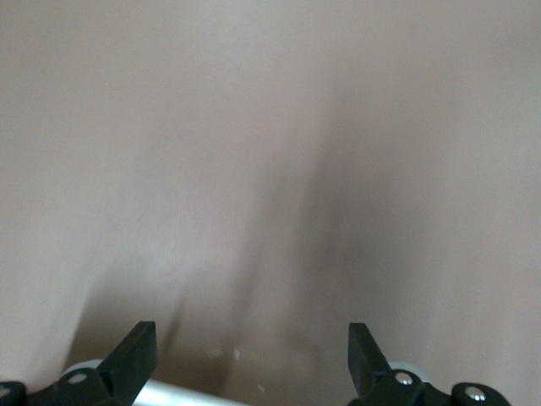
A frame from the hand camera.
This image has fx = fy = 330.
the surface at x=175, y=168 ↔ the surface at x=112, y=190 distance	0.071 meters.
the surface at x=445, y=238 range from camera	0.406 meters.
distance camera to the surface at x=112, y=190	0.358 meters.
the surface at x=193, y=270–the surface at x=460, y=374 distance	0.345 meters.
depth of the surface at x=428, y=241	0.403 meters.
